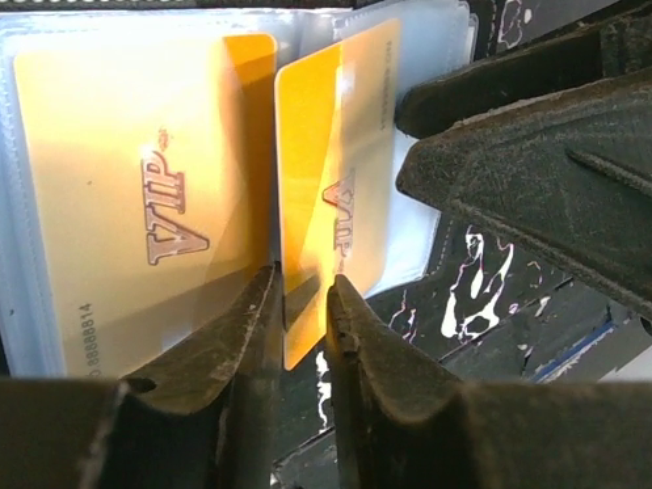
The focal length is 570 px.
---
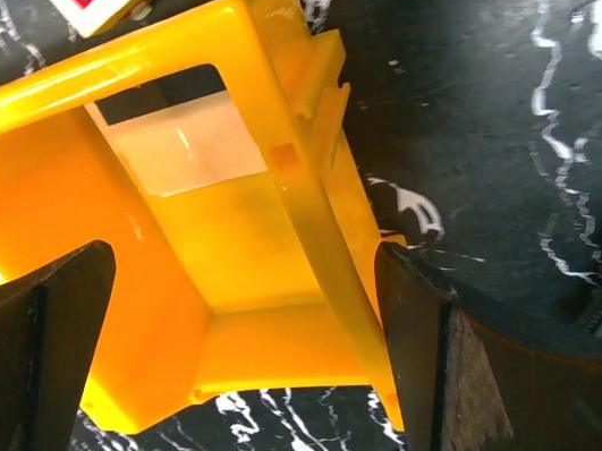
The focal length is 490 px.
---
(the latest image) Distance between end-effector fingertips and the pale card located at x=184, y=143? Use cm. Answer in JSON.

{"value_cm": 6.5}

